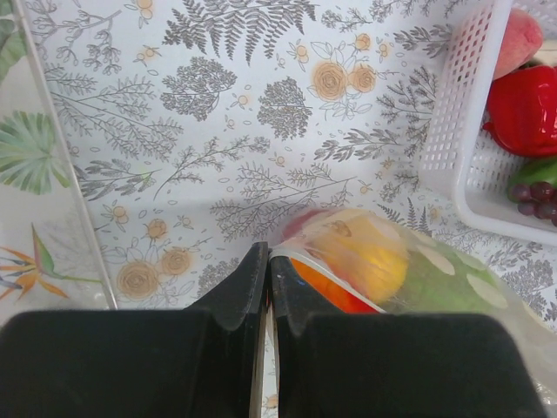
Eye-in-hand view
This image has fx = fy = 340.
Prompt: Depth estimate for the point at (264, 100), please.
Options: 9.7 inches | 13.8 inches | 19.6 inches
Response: 13.8 inches

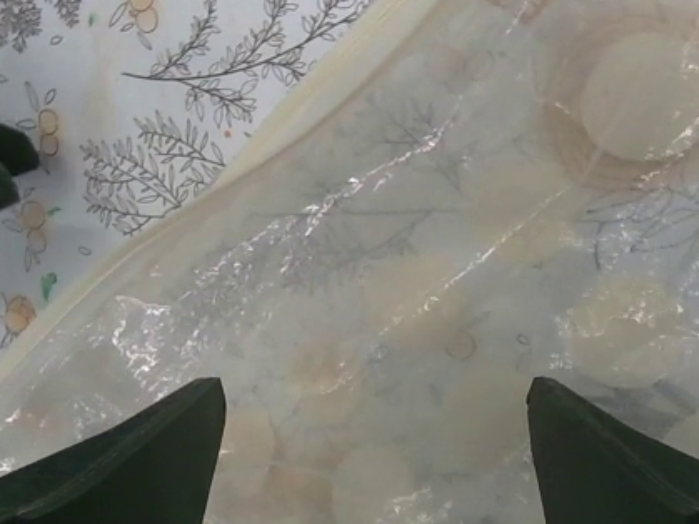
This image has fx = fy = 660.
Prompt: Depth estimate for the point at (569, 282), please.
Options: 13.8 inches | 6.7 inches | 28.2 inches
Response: 6.7 inches

